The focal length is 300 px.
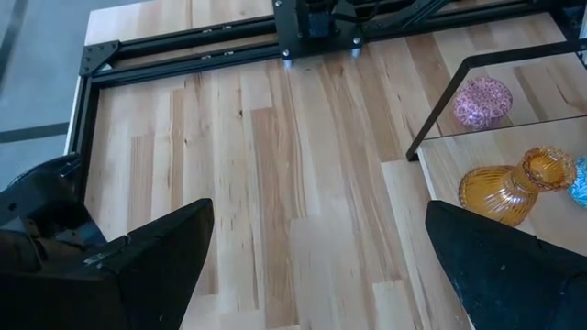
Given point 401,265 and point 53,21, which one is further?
point 53,21

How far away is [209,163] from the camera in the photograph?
41.6 centimetres

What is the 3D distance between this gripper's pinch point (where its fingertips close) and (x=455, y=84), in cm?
20.8

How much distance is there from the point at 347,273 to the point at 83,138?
1.368 feet

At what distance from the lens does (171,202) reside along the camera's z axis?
399mm

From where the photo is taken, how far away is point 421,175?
38.4cm

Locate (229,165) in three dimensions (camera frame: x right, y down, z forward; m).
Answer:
(-0.091, -0.002, 0.412)

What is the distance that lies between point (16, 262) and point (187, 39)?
42.7 centimetres

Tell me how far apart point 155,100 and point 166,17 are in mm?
180

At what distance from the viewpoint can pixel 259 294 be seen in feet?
1.131

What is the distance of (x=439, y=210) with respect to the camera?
0.100 m

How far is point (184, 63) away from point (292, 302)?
390mm

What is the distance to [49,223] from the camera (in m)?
0.231

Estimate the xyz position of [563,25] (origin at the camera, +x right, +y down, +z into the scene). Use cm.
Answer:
(41.4, -21.9, 45.5)

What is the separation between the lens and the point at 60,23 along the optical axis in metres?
1.852

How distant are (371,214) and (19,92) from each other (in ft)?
7.051

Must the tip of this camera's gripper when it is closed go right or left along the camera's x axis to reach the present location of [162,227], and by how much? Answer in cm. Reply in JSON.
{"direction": "left", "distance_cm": 4.7}

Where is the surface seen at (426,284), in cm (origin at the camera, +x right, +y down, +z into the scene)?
(14.9, 13.3, 33.4)

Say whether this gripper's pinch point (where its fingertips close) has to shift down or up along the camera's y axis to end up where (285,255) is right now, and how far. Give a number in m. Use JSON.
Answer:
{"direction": "down", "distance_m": 0.088}

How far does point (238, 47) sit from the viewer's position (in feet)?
1.556

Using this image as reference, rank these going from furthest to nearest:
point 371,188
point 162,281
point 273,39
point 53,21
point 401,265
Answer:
point 53,21, point 273,39, point 371,188, point 401,265, point 162,281

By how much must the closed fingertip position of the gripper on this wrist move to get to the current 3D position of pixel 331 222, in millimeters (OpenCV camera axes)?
(35, 50, 261)

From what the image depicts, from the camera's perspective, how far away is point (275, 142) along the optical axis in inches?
16.55

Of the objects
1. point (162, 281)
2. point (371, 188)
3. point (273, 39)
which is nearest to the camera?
point (162, 281)

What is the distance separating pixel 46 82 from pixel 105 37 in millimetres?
1589

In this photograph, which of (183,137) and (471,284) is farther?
(183,137)

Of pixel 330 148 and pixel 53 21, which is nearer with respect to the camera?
pixel 330 148
